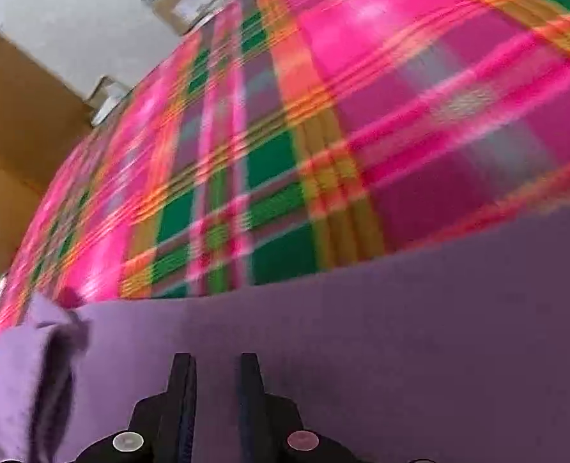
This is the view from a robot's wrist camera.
Camera-to-pixel (515, 68) range? Round it. Reply in plain English.
Estimated at 6 in.
how about pixel (484, 428), is it farther than 1.8 in from the camera
Answer yes or no.
Yes
Using depth, how far is pixel (515, 68) from pixel (68, 304)? Round it. Reply in plain English.
Just about 14 in.
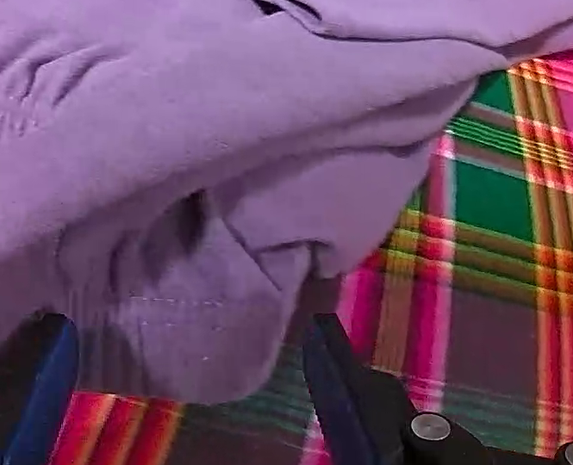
Camera-to-pixel (6, 432) range? Round it. Reply in plain English.
Estimated at 3 in.
how about pixel (409, 209), is it farther than 16 in from the camera
Answer yes or no.
No
Using depth, how far is pixel (115, 372) from pixel (219, 66)? Round it. Reply in plain English.
Just about 3 in.
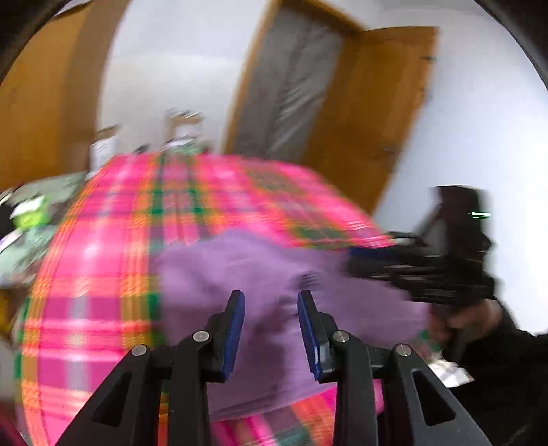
Camera-to-pixel (313, 77) range? Round it. Reply in plain English.
Estimated at 59 in.
how about pixel (412, 94), is it farther than 60 in from the camera
Answer yes or no.
No
Using depth, how far is pixel (276, 264) from pixel (296, 353)? Round it. Reply in plain English.
Just about 5 in.
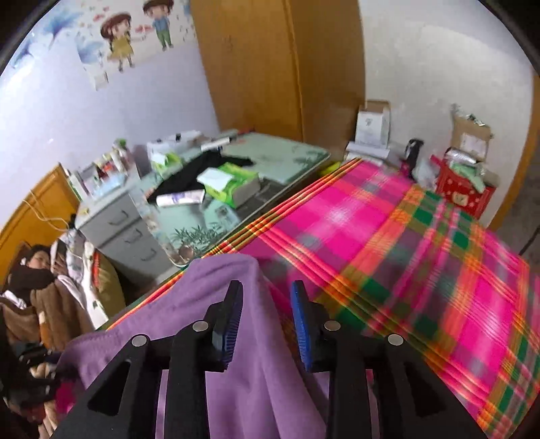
Camera-to-pixel (165, 182) range? Round it. Reply in plain English.
Estimated at 25 in.
how about pixel (244, 149), is it farther than 13 in from the camera
Answer yes or no.
Yes
Using depth, how far is pixel (419, 304) from pixel (343, 173)? Round it. Reply in plain English.
Just about 10 in.
